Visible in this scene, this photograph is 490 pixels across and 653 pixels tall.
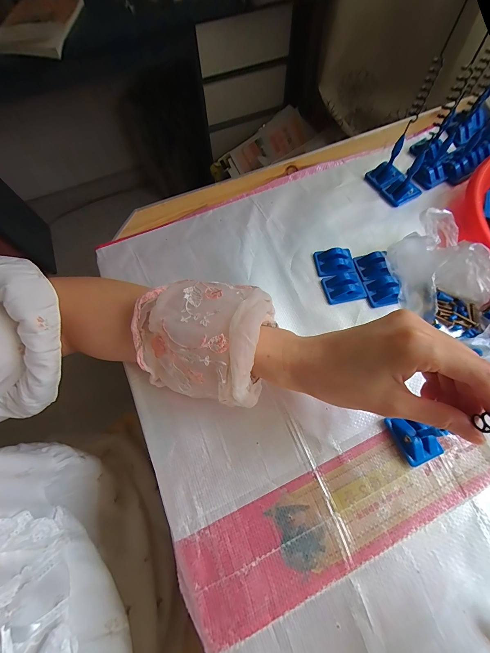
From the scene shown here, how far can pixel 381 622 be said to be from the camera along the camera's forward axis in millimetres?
207

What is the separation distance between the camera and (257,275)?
33.1cm

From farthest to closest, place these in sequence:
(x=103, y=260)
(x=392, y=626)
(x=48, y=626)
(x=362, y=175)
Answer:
1. (x=362, y=175)
2. (x=103, y=260)
3. (x=48, y=626)
4. (x=392, y=626)

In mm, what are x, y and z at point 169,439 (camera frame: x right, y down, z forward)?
(-70, 105, 259)

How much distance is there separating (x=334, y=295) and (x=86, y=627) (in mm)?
407

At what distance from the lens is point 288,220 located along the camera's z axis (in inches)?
14.35

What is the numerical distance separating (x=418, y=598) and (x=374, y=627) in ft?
0.133

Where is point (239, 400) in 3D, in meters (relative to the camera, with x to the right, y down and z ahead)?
(-0.004, 0.060, 0.227)

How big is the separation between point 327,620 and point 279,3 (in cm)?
130.3

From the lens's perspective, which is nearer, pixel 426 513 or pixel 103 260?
pixel 426 513

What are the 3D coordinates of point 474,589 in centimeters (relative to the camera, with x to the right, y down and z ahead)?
(17.6, 20.2, 21.4)

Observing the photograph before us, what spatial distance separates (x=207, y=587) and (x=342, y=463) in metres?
0.144

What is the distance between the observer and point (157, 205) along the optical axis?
383 millimetres

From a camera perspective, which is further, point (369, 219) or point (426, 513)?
point (369, 219)

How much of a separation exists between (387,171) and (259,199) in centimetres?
17.9

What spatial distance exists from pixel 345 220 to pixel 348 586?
37.3cm

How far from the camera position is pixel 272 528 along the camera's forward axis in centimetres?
23.0

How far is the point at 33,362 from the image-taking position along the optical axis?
0.220m

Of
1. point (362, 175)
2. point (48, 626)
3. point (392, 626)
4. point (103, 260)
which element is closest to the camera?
point (392, 626)

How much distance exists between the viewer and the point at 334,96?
0.912 metres

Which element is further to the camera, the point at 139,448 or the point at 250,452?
the point at 139,448

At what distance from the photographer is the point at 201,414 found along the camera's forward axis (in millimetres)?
266

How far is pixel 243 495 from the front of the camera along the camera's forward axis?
24.0cm
